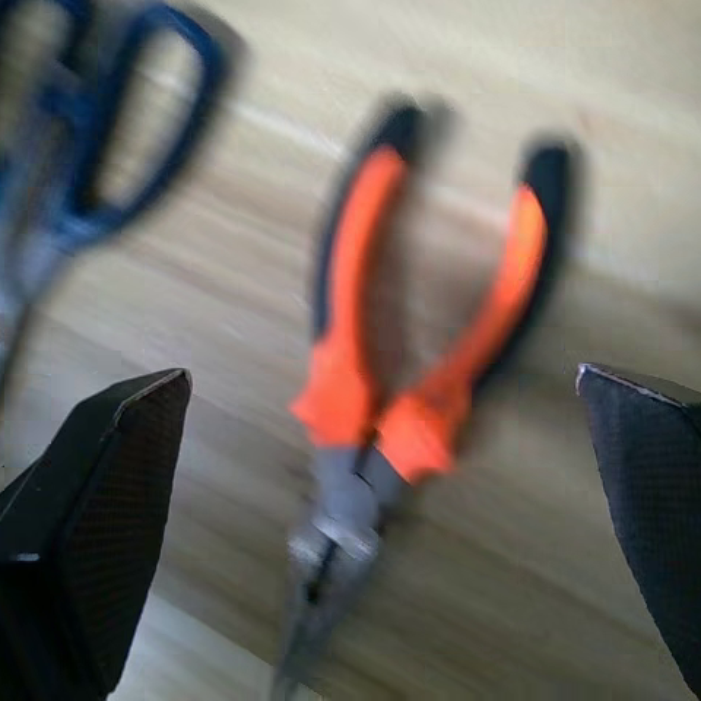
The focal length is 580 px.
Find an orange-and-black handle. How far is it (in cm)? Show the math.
Pixel: (336, 405)
Edge pixels: (327, 447), (388, 102)
Span in the image = sqrt((388 - 327)^2 + (447 - 102)^2) = 350 px
True span ≈ 9.7 cm
Distance from the camera = focal length * true span / span in the image = 580 * 9.7 / 350 = 16.1 cm
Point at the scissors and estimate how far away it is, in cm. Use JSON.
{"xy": [31, 190], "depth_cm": 18.3}
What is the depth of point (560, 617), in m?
0.149
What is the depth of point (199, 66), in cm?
17.5
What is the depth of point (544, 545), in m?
0.151
